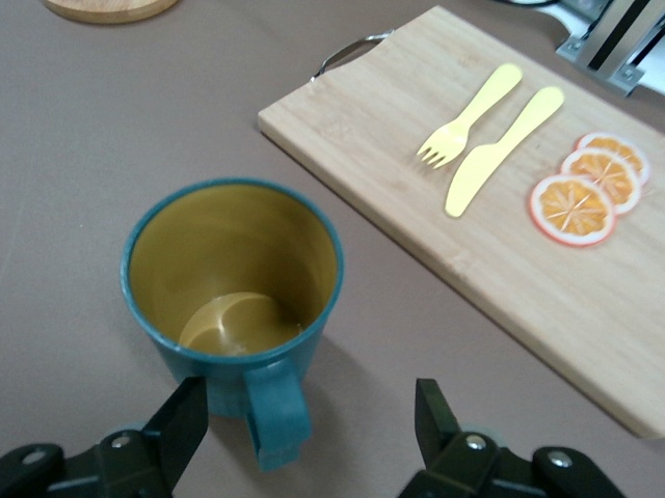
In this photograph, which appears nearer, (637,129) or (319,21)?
(637,129)

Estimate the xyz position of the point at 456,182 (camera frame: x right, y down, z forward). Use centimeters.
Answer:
(8.6, -5.1, 28.6)

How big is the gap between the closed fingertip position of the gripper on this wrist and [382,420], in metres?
0.074

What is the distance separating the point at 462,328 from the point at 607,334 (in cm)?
8.6

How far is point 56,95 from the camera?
0.320m

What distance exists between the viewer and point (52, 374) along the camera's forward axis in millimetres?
219

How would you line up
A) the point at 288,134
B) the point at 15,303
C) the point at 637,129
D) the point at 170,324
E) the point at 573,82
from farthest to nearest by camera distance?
1. the point at 573,82
2. the point at 637,129
3. the point at 288,134
4. the point at 15,303
5. the point at 170,324

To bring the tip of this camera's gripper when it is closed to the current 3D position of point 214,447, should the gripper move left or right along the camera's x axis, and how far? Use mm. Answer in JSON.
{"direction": "left", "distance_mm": 53}

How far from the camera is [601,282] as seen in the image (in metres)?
0.260

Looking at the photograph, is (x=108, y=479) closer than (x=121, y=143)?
Yes

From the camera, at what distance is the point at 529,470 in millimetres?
102

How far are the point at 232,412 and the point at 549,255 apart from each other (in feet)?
0.717

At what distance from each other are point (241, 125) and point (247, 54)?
9.1cm

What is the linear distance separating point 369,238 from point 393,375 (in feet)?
0.307

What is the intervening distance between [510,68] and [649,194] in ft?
0.501

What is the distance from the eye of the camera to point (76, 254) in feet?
0.834

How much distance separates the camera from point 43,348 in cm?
22.5

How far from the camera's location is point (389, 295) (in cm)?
26.0

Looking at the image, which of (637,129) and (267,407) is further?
(637,129)

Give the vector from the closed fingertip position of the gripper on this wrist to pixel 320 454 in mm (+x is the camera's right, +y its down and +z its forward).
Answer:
(2, 44, 47)

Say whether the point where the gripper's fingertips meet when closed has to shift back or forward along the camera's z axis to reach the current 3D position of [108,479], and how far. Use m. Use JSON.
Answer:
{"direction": "back", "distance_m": 0.075}

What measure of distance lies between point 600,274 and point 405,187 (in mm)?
140

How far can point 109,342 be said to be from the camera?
23.0 cm

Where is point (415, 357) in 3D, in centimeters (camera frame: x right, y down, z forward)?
(4.7, 6.2, 24.1)

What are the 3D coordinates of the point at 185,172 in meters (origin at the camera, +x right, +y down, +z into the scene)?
(-0.110, -0.059, 0.294)

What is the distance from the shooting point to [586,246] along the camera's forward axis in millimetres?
271

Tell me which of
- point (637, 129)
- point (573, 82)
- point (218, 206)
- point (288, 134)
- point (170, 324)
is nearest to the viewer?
point (218, 206)
